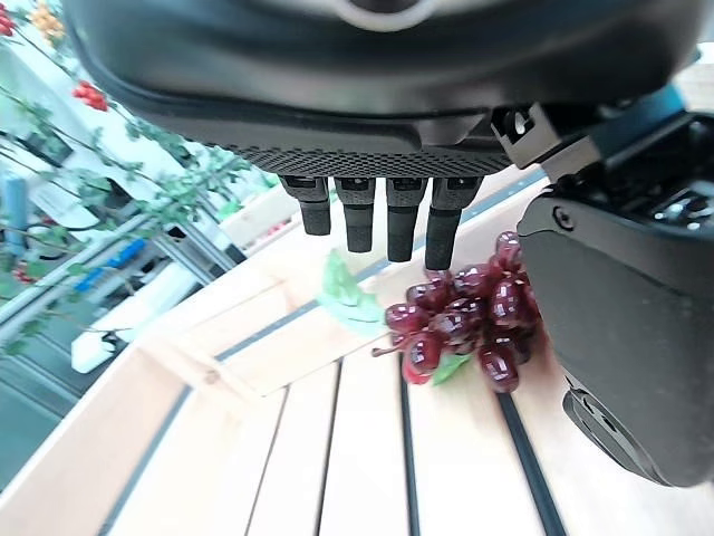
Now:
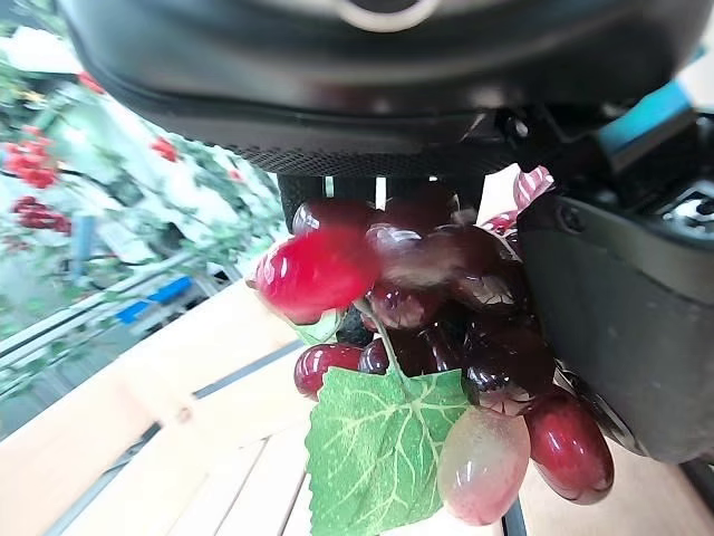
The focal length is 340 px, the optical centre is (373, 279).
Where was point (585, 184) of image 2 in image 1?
on the gripper
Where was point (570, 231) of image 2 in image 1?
on the gripper
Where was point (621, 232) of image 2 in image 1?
on the gripper
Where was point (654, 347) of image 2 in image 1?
on the gripper
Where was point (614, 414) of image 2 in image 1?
on the gripper
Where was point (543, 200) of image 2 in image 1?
on the gripper
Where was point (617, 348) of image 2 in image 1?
on the gripper
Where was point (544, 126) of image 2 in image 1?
on the gripper
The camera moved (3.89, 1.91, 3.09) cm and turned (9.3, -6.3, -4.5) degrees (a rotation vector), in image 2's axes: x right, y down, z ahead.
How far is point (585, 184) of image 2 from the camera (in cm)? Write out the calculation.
Match in image 1: it moves with the camera, so can't triangulate
Estimated depth ≈ 6.2 cm
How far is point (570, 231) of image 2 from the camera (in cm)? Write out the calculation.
Match in image 1: it moves with the camera, so can't triangulate
Estimated depth ≈ 6.5 cm
